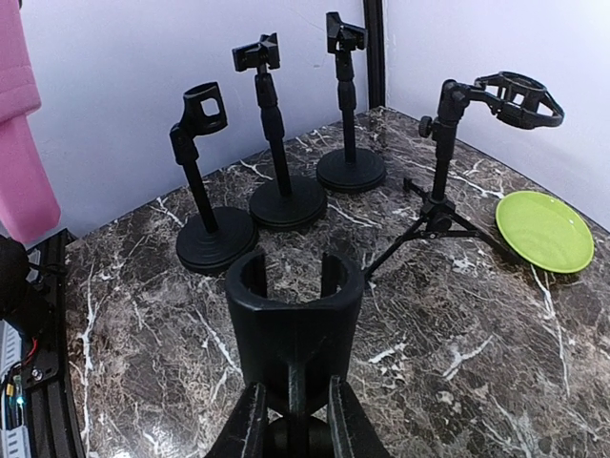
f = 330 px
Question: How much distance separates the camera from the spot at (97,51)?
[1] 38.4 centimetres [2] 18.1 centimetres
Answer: 1

